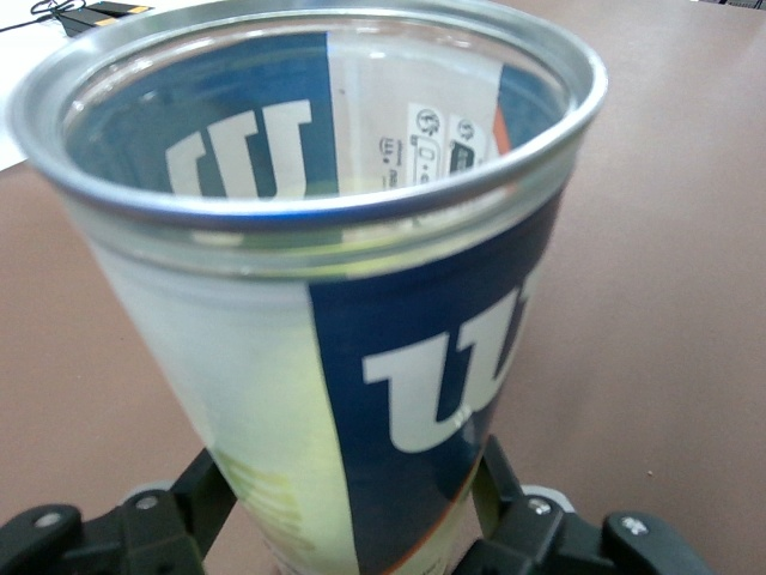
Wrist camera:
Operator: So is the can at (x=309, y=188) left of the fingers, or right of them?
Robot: left
